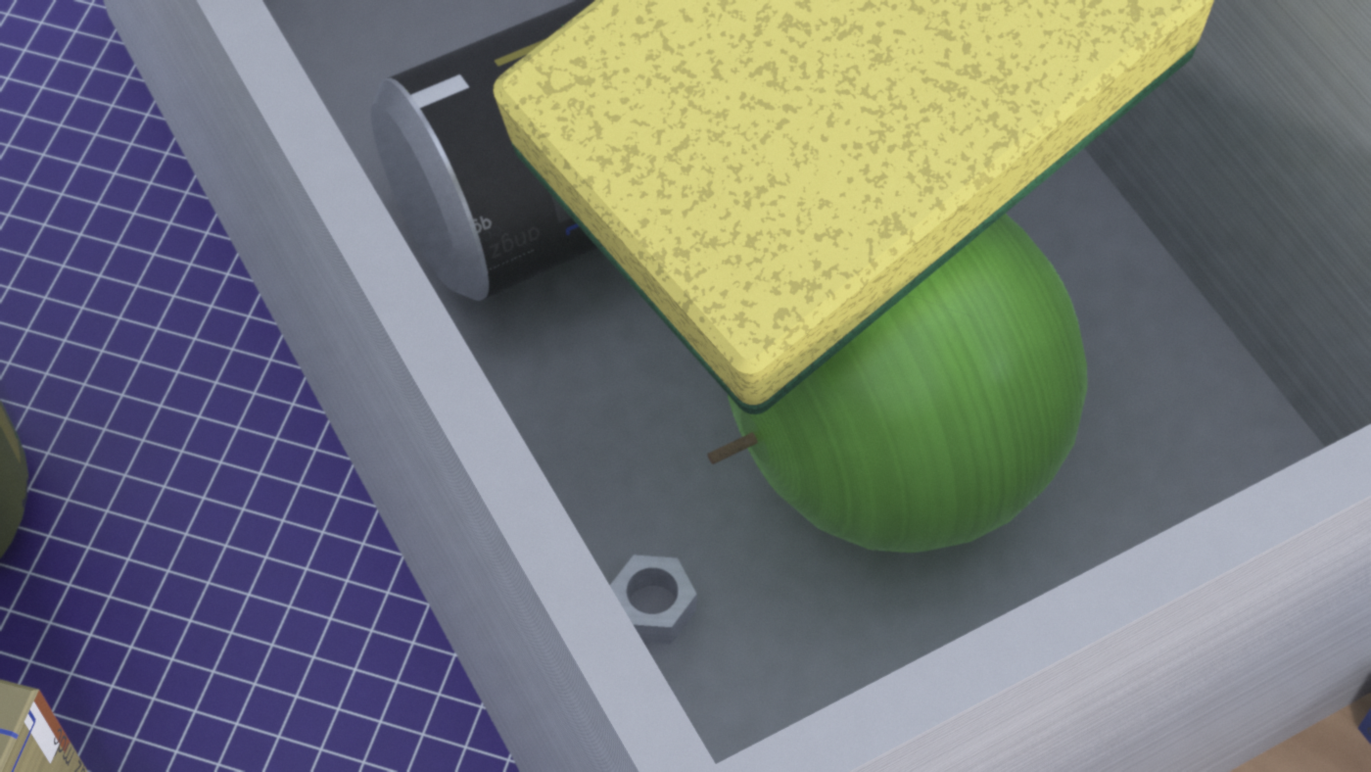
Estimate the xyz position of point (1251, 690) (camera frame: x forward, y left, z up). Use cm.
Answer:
(41.5, -10.5, -5.6)

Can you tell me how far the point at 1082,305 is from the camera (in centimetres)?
51.5

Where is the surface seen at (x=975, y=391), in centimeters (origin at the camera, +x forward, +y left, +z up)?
(42.6, -5.5, -0.1)

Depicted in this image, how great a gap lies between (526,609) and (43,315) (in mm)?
203

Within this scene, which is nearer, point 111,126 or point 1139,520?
point 1139,520

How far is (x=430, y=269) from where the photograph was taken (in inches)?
20.46

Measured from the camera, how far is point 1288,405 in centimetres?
50.1

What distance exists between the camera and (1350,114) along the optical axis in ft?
1.423

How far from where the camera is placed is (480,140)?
0.475 metres

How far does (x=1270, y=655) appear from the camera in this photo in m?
0.403

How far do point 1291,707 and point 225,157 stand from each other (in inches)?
9.60

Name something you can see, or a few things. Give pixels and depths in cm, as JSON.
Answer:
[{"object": "nut", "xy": [662, 577], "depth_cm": 47.3}]

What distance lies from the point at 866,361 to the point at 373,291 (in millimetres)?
100

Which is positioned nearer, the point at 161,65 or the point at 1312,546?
the point at 1312,546

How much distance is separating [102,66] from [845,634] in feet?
0.775

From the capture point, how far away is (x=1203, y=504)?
0.488 metres

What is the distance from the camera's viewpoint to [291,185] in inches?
15.74
